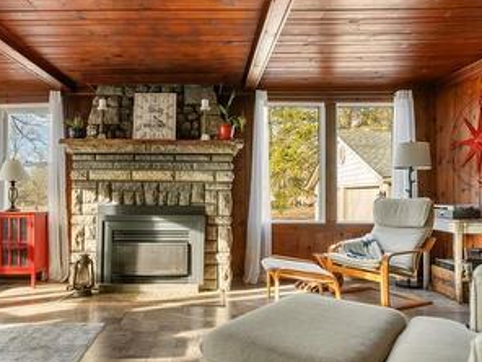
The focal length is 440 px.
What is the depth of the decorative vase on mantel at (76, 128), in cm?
457.6
